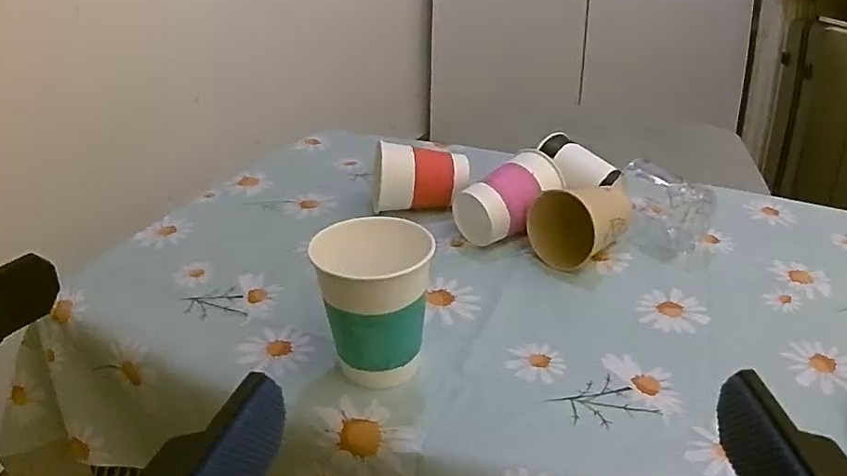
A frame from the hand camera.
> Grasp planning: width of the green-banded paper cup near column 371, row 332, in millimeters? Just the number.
61
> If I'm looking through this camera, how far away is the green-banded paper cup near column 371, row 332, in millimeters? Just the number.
322
